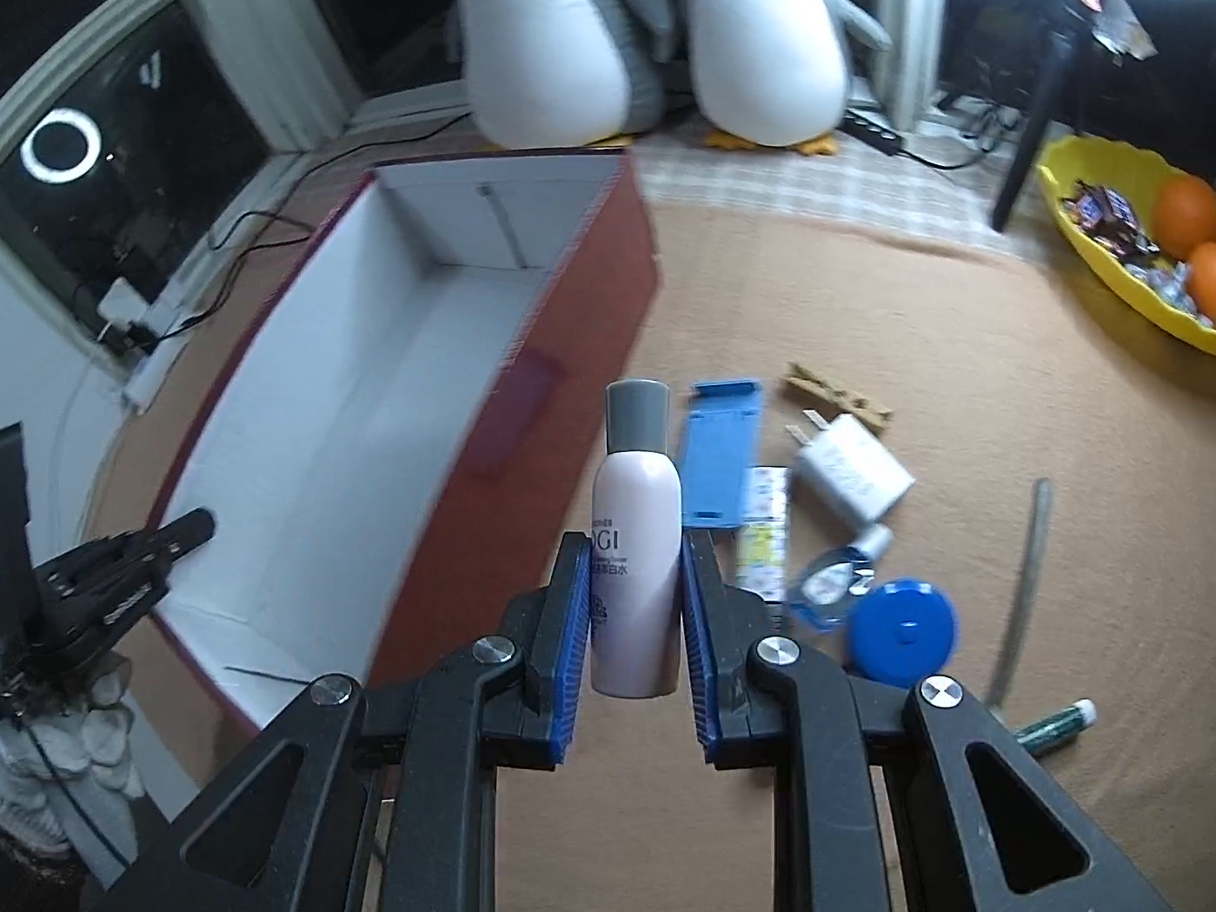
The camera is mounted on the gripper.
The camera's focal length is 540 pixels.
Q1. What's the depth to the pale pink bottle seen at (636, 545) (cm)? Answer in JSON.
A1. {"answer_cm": 11}

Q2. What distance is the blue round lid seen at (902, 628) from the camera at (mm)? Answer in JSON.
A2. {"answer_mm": 196}

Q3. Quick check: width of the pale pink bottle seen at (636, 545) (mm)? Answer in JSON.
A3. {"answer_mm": 19}

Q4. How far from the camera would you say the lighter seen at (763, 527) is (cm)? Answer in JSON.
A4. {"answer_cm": 24}

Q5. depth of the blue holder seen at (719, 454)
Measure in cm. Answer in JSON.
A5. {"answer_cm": 26}

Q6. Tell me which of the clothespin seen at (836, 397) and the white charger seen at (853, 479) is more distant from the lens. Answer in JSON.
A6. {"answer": "clothespin"}

